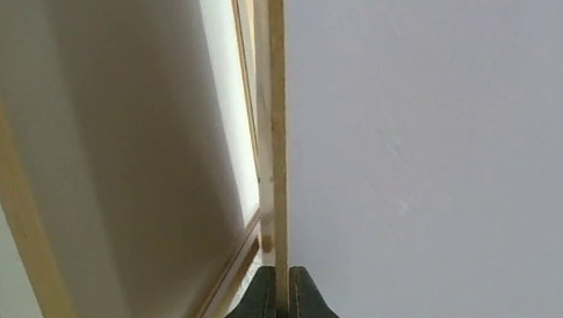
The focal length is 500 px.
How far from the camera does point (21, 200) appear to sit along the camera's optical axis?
0.205m

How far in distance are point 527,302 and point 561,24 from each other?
13.88 inches

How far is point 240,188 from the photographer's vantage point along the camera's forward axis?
474 millimetres

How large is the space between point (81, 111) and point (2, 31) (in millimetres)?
54

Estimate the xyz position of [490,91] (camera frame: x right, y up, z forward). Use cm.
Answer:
(25.2, 8.1, 60.3)

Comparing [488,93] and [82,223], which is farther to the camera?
[488,93]

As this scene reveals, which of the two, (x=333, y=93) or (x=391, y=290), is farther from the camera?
(x=391, y=290)

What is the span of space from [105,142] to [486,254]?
0.544m

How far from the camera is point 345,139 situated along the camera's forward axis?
2.142 feet

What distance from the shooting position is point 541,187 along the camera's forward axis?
2.013 ft

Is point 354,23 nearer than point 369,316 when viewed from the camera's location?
Yes

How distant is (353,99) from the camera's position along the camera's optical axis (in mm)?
639

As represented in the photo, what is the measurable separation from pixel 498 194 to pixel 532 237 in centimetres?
7.3

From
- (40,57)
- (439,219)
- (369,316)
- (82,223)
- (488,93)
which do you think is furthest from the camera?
(369,316)

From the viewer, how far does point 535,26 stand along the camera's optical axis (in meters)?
0.578

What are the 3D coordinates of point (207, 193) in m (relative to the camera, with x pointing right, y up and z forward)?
(-0.058, -0.028, 0.397)

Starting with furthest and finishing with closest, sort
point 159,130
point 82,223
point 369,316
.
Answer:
point 369,316 > point 159,130 > point 82,223

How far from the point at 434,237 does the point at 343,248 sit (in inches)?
4.92

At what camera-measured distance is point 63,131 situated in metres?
0.235

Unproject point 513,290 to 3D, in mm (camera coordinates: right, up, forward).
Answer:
(313, -177, 648)

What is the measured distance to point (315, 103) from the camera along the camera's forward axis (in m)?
0.651

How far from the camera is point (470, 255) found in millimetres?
651

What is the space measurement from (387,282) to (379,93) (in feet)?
0.857
